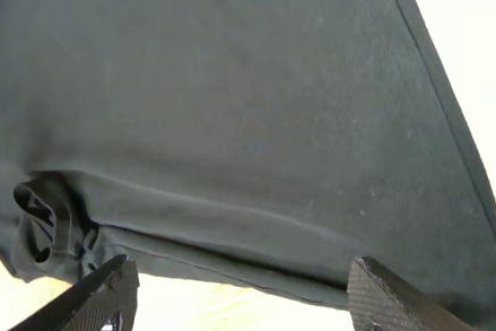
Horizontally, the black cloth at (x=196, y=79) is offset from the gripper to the left.
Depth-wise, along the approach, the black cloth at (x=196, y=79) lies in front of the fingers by 209 mm.
